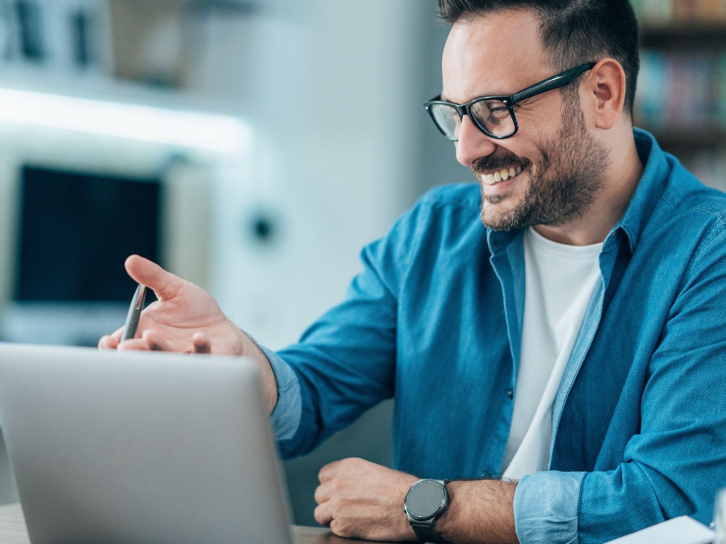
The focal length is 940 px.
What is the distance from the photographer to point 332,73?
3.60 m

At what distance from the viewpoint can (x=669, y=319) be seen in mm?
1199

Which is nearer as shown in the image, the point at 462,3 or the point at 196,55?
the point at 462,3

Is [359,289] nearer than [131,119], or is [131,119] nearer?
[359,289]

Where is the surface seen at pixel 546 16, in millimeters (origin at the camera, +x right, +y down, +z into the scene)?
(260, -363, 1335)

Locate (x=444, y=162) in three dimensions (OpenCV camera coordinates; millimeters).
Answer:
(333, -447, 3844)

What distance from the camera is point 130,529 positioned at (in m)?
0.84

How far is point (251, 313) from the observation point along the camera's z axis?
3.60 meters

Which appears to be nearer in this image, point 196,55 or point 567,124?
point 567,124

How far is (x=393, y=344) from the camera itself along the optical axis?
1.51 meters

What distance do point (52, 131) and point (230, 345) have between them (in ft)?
7.44

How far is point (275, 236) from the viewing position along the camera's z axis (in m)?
3.63

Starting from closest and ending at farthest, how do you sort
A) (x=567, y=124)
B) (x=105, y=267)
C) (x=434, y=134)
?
(x=567, y=124), (x=105, y=267), (x=434, y=134)

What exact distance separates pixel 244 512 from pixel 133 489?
0.11 meters

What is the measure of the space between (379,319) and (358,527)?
1.67 ft

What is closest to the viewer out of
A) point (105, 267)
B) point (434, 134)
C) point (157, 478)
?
point (157, 478)

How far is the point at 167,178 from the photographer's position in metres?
3.47

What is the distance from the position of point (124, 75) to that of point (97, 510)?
269 centimetres

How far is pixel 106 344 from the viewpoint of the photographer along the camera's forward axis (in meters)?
0.96

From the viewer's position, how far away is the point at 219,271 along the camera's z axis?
361 cm

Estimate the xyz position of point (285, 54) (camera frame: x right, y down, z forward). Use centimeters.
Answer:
(-29, -81, 348)

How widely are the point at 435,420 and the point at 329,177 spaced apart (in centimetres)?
231

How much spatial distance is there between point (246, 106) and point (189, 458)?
9.01 feet
